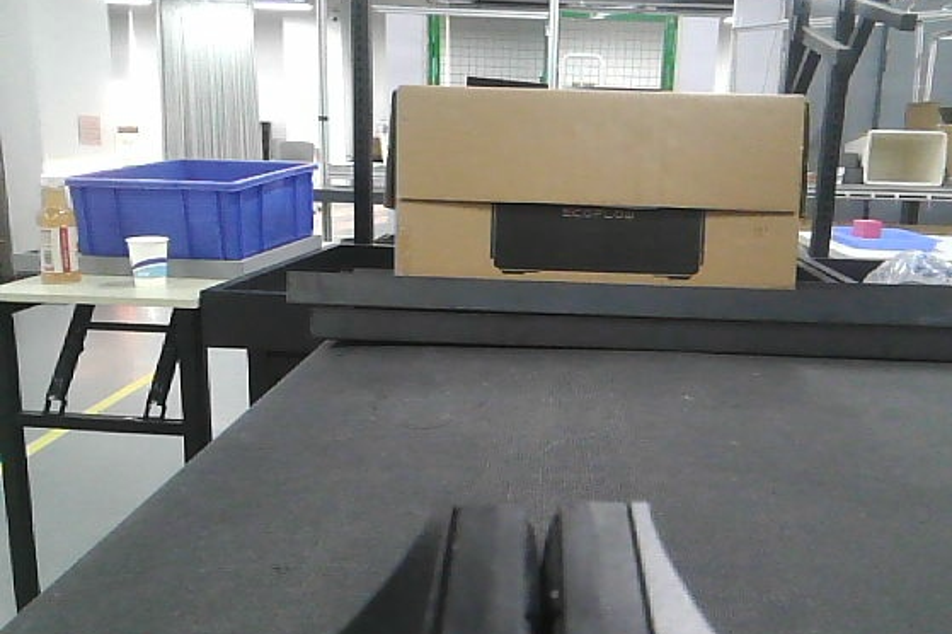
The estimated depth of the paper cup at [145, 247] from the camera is 1.42 m.
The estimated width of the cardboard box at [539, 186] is 0.21 m.
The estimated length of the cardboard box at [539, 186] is 0.45 m.
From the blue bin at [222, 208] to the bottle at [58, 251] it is 0.27 m.
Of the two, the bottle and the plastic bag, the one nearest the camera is the bottle.
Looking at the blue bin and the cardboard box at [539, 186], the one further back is the blue bin.
